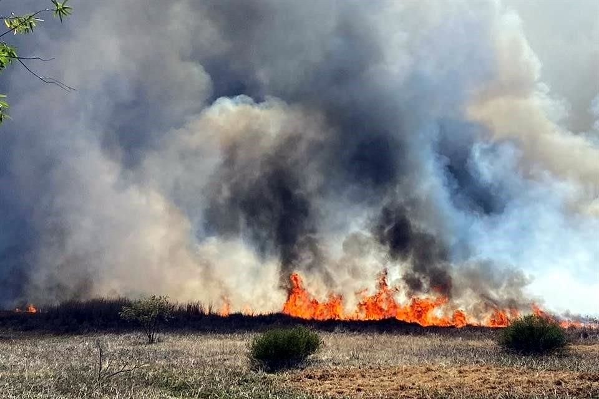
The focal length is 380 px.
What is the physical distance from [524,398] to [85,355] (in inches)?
1116

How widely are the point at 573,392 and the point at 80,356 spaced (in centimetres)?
2913

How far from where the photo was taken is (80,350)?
3325cm

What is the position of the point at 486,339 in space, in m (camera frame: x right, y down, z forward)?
(20.33, 15.24, 41.66)

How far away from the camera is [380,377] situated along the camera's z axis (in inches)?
694

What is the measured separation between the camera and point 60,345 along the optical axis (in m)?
40.9

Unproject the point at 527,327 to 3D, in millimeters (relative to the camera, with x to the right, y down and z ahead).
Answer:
(15217, 8556, 25547)

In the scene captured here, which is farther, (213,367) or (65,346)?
(65,346)

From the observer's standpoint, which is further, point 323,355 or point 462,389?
point 323,355

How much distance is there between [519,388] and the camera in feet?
45.7

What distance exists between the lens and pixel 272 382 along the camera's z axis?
1722 centimetres

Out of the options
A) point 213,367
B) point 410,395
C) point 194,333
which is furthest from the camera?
point 194,333

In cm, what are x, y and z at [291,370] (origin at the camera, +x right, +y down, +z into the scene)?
(-45, 911, 2038)

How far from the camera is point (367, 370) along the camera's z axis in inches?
780

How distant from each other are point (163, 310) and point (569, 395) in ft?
127

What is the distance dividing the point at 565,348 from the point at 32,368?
3345 centimetres

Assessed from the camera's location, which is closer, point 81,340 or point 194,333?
point 81,340

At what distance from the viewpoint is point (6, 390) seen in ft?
46.0

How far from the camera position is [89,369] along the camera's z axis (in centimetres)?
1892

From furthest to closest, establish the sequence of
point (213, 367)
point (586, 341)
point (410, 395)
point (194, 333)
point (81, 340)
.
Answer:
point (194, 333), point (81, 340), point (586, 341), point (213, 367), point (410, 395)

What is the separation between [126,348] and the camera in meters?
33.4

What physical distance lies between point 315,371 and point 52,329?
7777 centimetres

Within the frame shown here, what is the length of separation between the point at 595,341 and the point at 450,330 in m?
25.0
